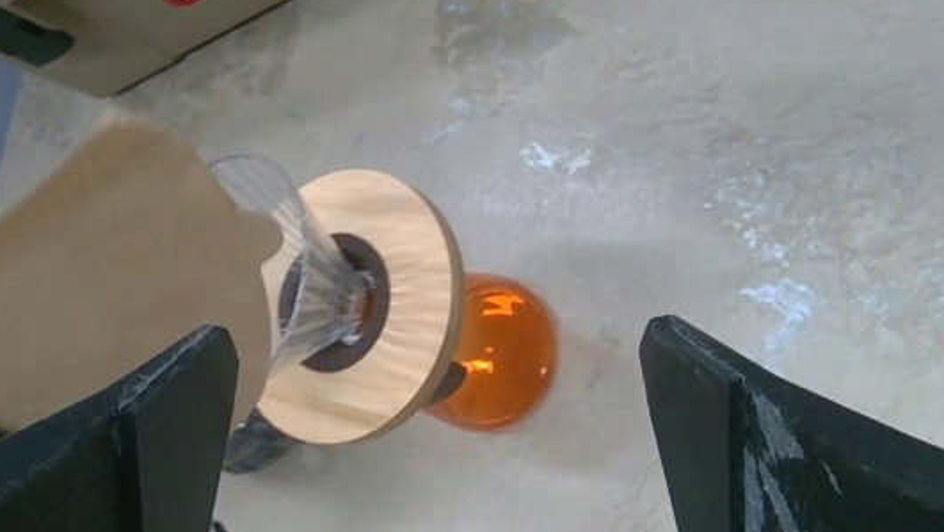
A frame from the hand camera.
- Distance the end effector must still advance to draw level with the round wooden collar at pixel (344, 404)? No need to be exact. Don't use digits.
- one hundred four millimetres
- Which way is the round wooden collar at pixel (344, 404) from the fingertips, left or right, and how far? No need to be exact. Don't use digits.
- left by thirty-five millimetres
